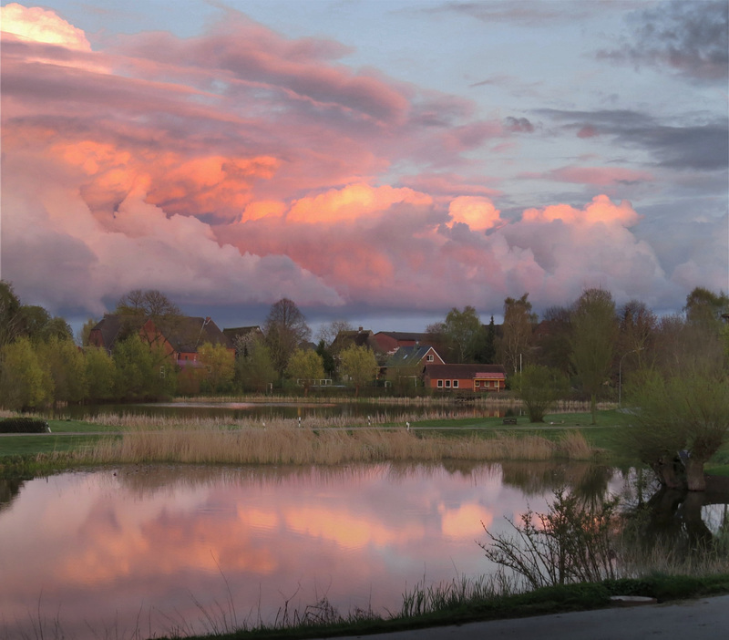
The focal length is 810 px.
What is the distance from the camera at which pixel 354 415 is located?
50.4 metres

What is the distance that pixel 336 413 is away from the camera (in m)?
52.5

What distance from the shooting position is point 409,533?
17.4m

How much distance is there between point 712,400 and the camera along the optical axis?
20828mm

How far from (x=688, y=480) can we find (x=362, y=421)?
18718mm

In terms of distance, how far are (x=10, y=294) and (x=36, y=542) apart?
2077 inches

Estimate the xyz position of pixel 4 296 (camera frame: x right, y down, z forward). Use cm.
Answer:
(-2793, -180, 6272)

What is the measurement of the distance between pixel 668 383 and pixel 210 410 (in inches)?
1581

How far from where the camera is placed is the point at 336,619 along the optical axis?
32.6 feet

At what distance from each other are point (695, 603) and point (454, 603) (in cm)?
267

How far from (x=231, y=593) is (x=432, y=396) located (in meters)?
66.6

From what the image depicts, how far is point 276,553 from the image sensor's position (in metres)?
15.4

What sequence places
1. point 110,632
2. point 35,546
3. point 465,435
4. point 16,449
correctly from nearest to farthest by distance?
point 110,632
point 35,546
point 16,449
point 465,435

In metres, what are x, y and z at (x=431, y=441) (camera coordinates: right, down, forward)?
(2.56, 4.66, 30.97)

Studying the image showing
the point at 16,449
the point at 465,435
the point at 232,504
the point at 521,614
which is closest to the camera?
the point at 521,614

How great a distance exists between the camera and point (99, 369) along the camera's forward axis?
6781 cm

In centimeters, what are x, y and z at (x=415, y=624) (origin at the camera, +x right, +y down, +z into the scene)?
(54, 319, 850)

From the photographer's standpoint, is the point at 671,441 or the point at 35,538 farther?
the point at 671,441

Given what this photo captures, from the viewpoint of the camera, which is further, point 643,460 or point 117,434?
point 117,434

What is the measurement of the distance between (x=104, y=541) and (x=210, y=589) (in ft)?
15.1

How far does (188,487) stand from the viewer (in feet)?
75.5

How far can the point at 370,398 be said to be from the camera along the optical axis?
76875 millimetres

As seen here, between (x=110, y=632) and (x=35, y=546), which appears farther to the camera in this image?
(x=35, y=546)
